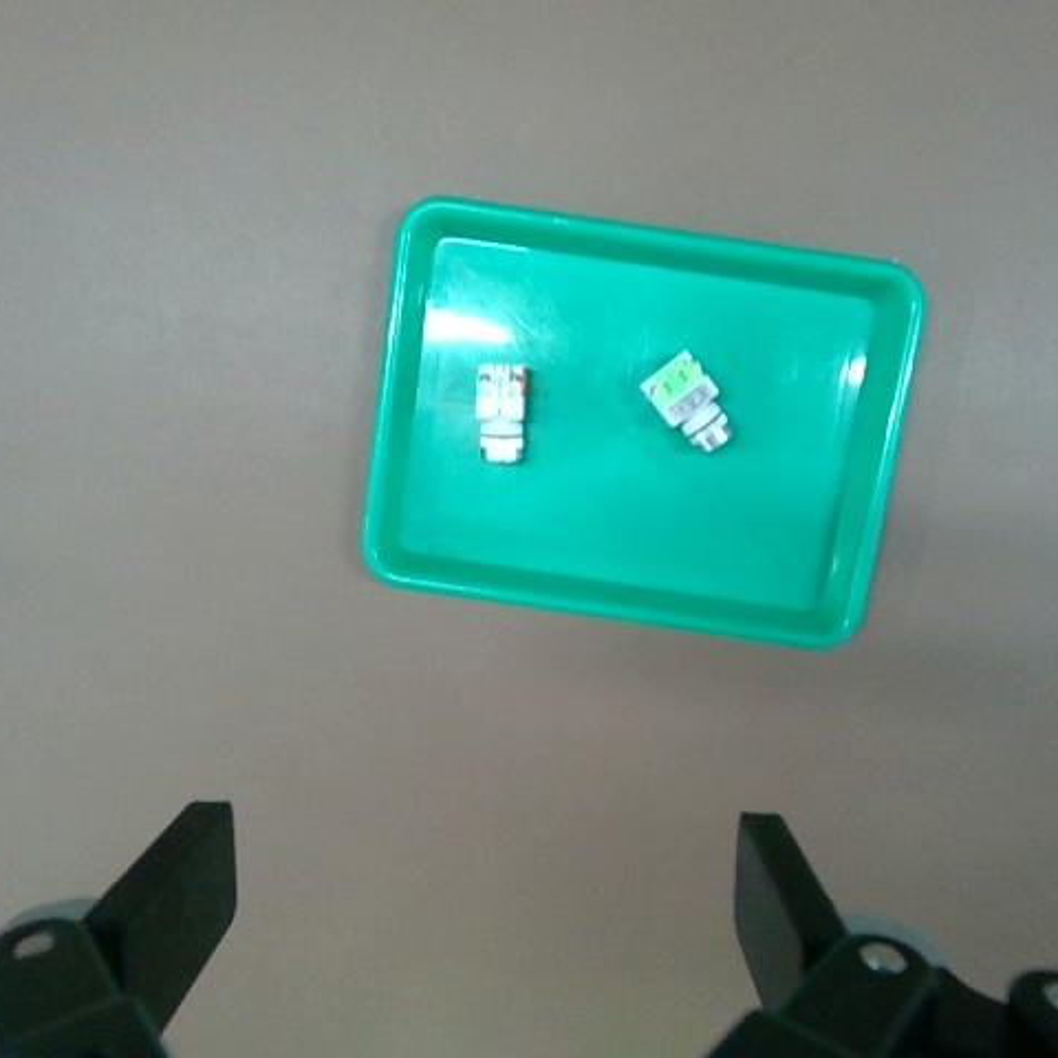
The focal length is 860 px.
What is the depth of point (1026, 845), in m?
0.62
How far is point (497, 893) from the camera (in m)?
0.63
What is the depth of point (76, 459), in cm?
59.0
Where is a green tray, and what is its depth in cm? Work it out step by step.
Position in the image: (746, 538)
Edges: (382, 387), (892, 460)
Size in pixels = √((892 - 382)² + (460 - 387)²) = 515 px
Real size ≈ 33.5 cm
Depth = focal length × real size / size in pixels = 860 × 33.5 / 515 = 55.9 cm
